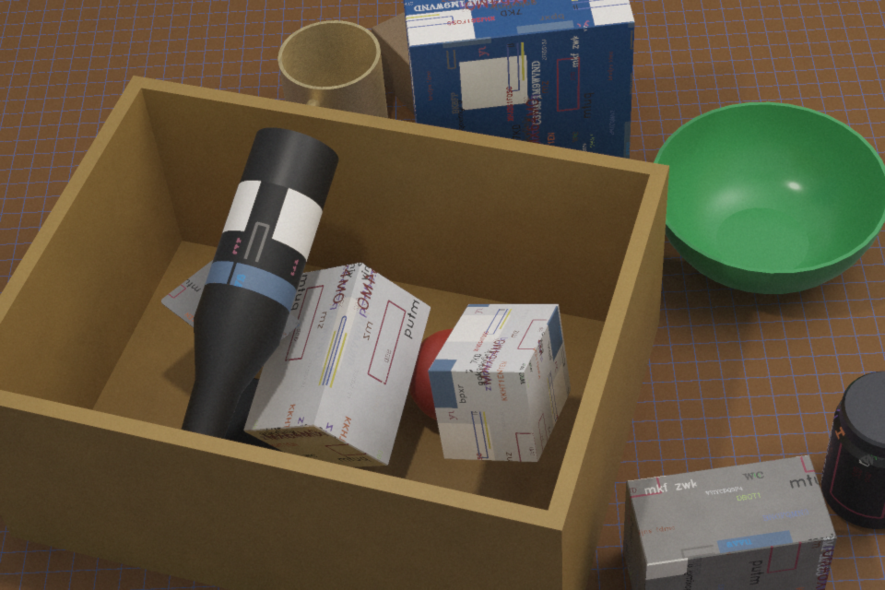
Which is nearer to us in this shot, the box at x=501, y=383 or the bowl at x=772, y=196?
box

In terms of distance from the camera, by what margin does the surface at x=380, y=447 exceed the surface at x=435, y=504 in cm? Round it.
17

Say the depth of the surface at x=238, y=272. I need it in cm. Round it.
109

